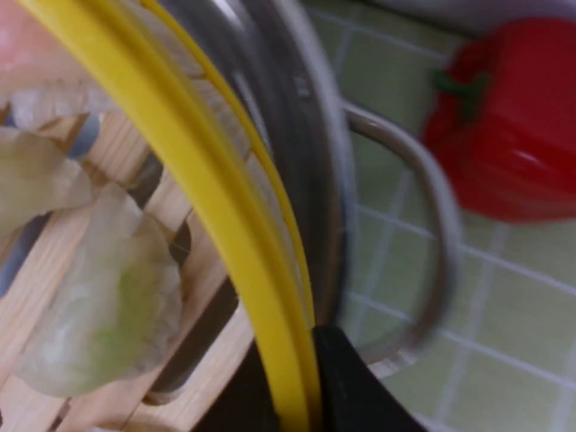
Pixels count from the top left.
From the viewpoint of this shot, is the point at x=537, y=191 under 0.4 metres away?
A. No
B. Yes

B

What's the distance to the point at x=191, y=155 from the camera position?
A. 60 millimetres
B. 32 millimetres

A

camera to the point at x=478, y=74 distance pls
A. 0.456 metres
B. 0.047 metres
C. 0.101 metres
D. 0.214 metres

D

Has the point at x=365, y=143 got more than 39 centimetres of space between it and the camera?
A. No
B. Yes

A

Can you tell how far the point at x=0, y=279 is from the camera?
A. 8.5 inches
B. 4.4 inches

B

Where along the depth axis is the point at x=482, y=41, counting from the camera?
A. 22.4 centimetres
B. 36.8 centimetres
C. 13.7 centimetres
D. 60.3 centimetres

A

